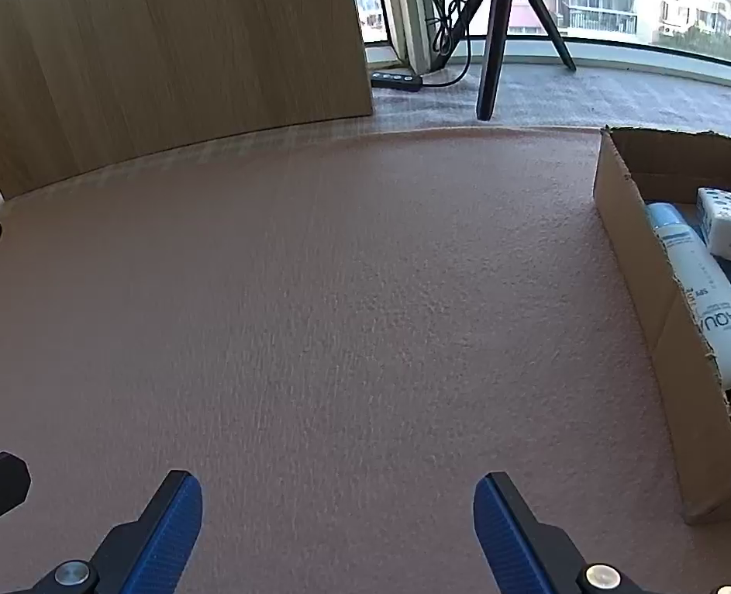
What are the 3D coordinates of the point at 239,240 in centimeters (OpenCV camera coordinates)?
(-10.0, -4.6, 37.4)

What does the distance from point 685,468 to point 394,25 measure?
54.0 centimetres

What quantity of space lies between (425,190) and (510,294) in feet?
0.409

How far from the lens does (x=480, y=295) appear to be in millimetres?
300

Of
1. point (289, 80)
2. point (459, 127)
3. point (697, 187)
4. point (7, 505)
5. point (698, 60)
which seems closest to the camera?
point (7, 505)

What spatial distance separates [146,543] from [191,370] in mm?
231

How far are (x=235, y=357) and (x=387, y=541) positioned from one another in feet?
0.497

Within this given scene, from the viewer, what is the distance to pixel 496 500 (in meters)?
0.095

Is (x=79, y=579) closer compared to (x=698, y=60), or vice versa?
(x=79, y=579)

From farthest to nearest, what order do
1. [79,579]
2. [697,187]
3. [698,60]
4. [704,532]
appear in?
1. [698,60]
2. [697,187]
3. [704,532]
4. [79,579]

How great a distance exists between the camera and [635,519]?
0.192 meters

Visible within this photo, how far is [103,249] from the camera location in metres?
0.409

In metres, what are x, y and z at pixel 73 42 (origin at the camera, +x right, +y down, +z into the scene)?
(-0.330, -0.312, 0.427)

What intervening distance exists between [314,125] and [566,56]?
1.049 ft

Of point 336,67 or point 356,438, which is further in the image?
point 336,67

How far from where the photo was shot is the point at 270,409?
267mm

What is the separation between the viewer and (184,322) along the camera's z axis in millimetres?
324

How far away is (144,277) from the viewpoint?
368 millimetres

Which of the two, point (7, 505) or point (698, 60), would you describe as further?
point (698, 60)

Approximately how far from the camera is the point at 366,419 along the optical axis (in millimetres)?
254

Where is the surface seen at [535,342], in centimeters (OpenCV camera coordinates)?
(10.1, 2.5, 27.1)

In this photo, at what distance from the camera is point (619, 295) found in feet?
0.931

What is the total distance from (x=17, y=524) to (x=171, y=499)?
0.848 feet
